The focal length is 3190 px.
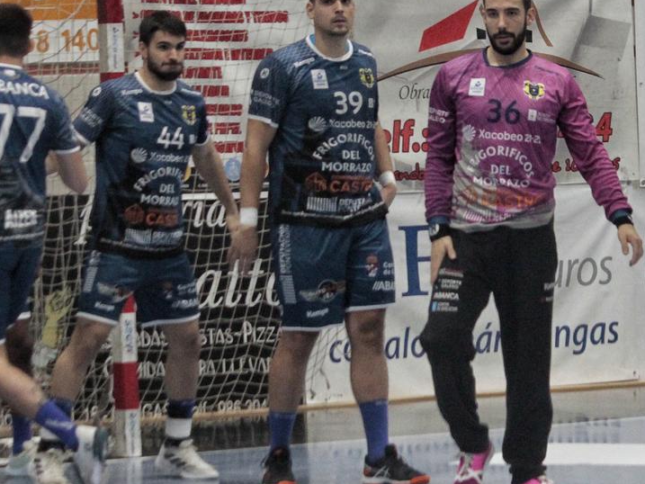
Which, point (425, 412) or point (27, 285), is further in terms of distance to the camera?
point (425, 412)

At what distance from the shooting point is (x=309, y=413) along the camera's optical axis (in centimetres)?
1835

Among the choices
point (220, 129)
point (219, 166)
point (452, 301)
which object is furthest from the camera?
point (220, 129)

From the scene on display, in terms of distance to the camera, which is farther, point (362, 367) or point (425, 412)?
point (425, 412)

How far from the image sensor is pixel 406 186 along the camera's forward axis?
62.0 ft

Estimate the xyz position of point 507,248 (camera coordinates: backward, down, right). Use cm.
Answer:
(-1218, 3, 71)

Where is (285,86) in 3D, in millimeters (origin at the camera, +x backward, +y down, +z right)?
(-13124, -638, -152)

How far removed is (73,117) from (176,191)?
3463mm

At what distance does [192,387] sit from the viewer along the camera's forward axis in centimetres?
1441

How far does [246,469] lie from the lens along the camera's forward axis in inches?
574

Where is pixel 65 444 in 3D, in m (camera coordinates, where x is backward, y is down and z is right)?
(-12.47, 0.79, -1.00)

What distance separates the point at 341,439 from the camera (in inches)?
640

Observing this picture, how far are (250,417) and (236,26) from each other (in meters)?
2.20

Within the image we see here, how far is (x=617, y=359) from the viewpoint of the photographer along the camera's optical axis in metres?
19.9

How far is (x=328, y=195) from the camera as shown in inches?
520

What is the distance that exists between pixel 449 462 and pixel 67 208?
11.9 ft

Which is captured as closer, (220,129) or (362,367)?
(362,367)

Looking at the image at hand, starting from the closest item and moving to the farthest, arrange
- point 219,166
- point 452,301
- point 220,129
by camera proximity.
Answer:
point 452,301, point 219,166, point 220,129

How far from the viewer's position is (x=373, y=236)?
13428 millimetres

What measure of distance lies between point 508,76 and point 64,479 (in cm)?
282

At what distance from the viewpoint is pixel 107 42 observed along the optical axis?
15291 mm

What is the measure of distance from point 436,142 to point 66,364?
2.18 metres

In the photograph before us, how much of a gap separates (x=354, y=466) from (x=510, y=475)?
1020 mm
